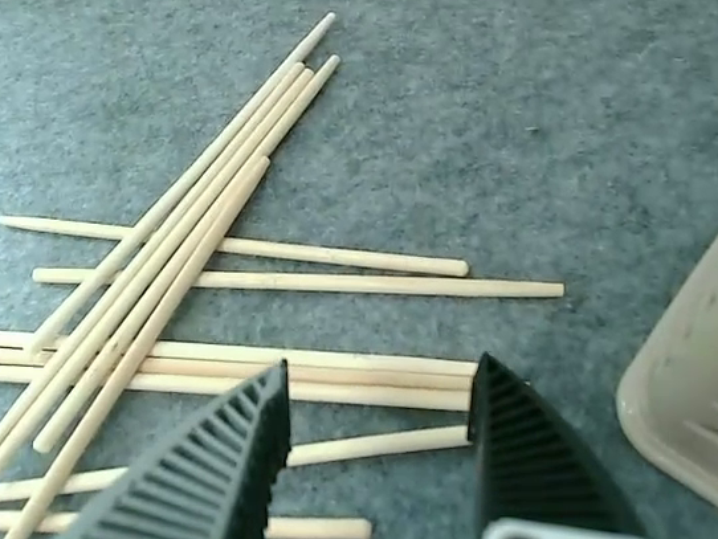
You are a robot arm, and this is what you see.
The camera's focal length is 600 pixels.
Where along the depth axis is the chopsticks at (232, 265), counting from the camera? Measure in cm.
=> 21.4 cm.
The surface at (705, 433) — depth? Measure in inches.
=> Roughly 5.7 in.
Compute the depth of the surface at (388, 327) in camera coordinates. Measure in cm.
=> Somewhere near 19.3 cm.
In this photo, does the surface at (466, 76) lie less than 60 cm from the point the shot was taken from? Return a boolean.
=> true
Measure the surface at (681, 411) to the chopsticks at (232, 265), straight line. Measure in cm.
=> About 14.5 cm apart.
